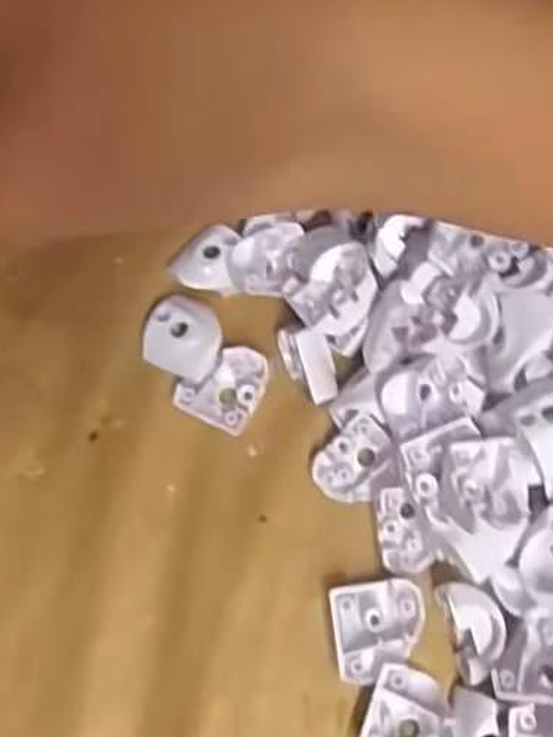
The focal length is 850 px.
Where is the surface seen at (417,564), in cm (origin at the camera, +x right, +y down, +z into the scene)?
(5.3, 6.9, 32.8)

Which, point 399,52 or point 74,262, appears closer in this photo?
point 399,52

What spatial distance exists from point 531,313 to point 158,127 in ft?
0.570

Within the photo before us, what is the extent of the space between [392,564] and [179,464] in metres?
0.089

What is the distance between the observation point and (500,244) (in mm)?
315

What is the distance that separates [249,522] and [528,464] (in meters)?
0.106

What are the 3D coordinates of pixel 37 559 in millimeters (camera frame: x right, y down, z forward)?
(-84, 65, 338)

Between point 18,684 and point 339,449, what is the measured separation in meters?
0.133

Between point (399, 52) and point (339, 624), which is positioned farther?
point (339, 624)

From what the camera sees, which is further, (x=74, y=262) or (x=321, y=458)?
(x=74, y=262)

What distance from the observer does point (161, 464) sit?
1.133ft

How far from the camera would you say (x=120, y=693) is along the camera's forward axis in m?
0.322

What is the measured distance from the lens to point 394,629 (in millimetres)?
319

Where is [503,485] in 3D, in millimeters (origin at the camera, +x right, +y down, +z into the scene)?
(80, 39, 302)

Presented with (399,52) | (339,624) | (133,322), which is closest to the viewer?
(399,52)

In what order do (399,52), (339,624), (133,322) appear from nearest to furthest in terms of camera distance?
(399,52) → (339,624) → (133,322)

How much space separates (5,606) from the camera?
333 millimetres

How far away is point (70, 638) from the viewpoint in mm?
328

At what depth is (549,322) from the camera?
294 mm

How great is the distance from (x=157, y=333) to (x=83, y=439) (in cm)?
4.9

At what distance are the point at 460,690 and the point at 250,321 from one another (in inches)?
6.22

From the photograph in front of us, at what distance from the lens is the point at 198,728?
31.8cm

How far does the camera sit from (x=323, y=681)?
1.050 ft
